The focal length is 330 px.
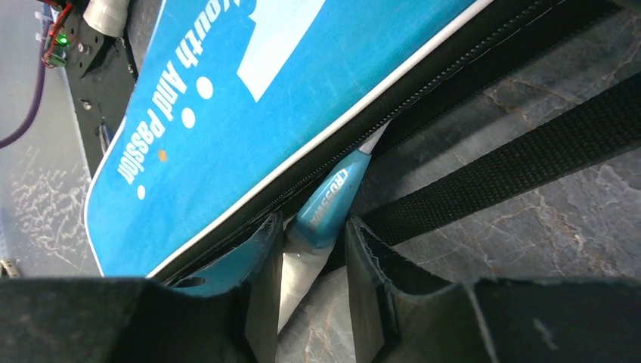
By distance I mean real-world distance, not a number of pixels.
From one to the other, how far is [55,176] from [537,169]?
1.586 feet

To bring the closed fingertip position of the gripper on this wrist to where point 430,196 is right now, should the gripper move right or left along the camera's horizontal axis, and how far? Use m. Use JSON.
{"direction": "right", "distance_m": 0.051}

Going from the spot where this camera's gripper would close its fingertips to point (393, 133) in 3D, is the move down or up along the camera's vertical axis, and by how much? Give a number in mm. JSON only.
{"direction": "up", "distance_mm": 40}

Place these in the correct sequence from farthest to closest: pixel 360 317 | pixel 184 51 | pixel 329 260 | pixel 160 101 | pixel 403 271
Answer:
pixel 160 101 → pixel 184 51 → pixel 329 260 → pixel 360 317 → pixel 403 271

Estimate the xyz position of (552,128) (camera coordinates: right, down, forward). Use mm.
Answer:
(85, -20, 119)

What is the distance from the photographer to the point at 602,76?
0.111 meters

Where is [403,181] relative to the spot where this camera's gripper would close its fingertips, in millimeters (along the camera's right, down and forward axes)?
(41, -17, 3)

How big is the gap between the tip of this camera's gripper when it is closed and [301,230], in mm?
8

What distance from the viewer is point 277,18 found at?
0.546ft

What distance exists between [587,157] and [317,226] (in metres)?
0.103

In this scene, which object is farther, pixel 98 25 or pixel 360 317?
pixel 98 25

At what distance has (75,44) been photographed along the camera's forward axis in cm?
32.4

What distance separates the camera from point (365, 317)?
92 mm

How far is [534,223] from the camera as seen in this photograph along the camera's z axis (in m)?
0.124

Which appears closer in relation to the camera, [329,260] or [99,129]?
[329,260]

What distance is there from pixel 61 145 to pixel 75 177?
0.176 ft

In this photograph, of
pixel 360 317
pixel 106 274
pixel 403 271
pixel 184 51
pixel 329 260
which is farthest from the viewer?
pixel 106 274

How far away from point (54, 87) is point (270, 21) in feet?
1.177

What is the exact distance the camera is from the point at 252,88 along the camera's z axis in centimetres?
18.5

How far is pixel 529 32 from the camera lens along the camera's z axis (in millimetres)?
120

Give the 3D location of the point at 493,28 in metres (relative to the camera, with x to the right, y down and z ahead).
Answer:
(0.058, -0.051, 0.107)

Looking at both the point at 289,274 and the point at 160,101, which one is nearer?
the point at 289,274

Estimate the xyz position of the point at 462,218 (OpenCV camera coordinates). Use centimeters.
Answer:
(6.1, 1.5, 13.8)

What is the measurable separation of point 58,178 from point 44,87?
0.116 meters

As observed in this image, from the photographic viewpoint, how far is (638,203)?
10.7cm

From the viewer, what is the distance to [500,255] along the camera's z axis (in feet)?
0.429

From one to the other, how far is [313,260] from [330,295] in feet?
0.119
